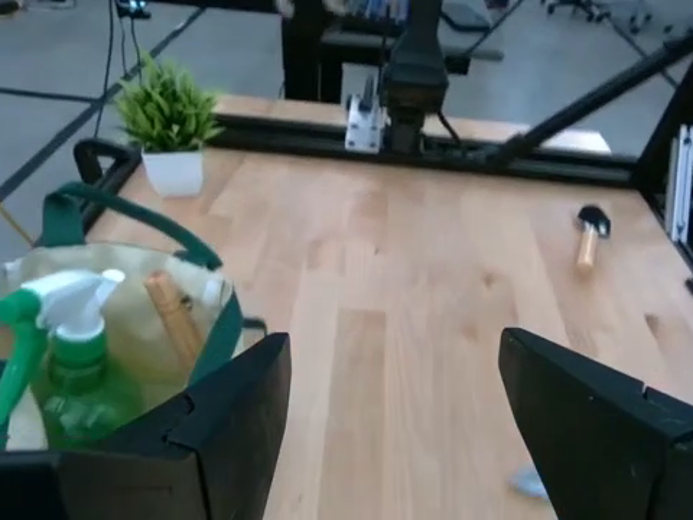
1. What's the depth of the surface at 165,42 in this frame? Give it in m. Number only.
3.214
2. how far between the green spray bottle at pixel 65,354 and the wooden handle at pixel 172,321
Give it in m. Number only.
0.064
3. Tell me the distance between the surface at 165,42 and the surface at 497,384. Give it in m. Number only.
3.504
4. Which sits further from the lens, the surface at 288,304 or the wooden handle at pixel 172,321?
surface at 288,304
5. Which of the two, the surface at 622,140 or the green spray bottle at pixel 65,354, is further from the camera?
surface at 622,140
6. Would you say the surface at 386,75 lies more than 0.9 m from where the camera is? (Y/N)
N
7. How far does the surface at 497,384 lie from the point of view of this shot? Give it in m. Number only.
0.424
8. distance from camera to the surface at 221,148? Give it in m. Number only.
0.692
